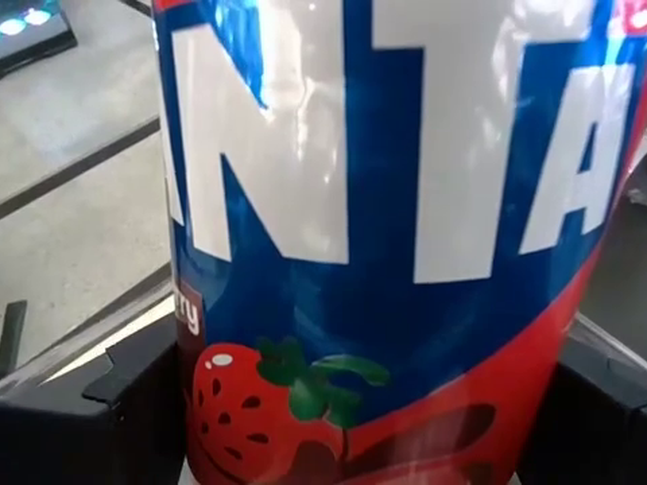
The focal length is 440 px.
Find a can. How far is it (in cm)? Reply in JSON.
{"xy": [407, 229], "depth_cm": 5.1}
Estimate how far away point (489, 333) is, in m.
0.058
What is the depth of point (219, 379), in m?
0.066
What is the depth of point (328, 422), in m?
0.062
